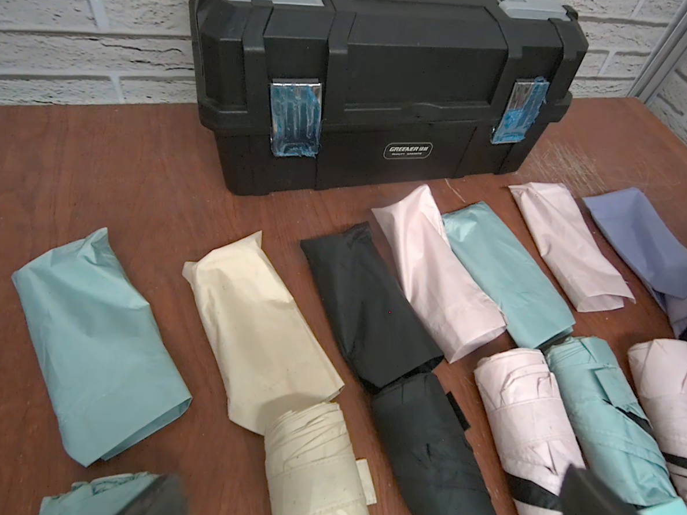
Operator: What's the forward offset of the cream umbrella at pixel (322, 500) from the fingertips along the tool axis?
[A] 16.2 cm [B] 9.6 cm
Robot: [B]
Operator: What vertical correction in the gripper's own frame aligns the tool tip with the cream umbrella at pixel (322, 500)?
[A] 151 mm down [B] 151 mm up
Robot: [A]
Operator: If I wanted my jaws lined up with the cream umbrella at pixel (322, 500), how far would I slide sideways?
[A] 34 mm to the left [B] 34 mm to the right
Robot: [A]
